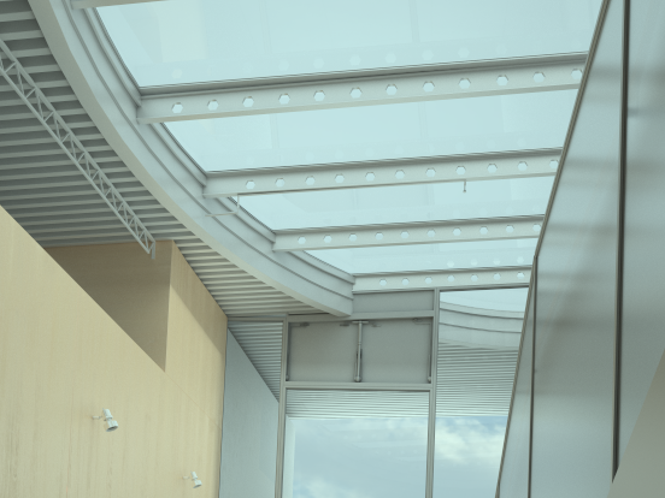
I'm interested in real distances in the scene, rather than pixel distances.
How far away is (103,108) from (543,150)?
4.42 metres

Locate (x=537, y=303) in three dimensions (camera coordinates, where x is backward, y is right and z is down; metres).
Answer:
(-3.26, 0.63, 0.17)

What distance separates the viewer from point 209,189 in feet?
36.2

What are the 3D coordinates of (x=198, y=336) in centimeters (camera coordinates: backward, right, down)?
(-1240, -159, 100)

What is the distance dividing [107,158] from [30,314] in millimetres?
2438

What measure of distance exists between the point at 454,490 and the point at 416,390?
142 cm

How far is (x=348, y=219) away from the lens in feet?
40.4

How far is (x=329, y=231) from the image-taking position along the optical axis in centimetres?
1261

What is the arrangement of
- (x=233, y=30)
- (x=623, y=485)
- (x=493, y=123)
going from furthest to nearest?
(x=493, y=123)
(x=233, y=30)
(x=623, y=485)

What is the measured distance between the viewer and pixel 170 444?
1093 cm

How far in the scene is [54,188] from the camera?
10147 millimetres

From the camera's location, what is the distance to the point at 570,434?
2259 mm

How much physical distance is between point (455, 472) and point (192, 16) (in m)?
6.94

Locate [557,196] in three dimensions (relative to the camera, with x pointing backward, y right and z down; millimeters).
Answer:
(-2900, 596, -127)

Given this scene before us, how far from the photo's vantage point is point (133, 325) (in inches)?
436

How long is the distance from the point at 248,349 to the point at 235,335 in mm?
271

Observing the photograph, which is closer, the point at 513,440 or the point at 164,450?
the point at 513,440

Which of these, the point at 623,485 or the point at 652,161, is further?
the point at 652,161

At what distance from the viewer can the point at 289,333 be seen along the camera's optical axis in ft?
46.1

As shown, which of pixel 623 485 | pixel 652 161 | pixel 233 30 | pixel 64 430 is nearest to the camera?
pixel 623 485

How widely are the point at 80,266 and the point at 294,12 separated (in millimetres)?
4195

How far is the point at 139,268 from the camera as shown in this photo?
37.1ft

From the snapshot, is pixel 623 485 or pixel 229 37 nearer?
pixel 623 485
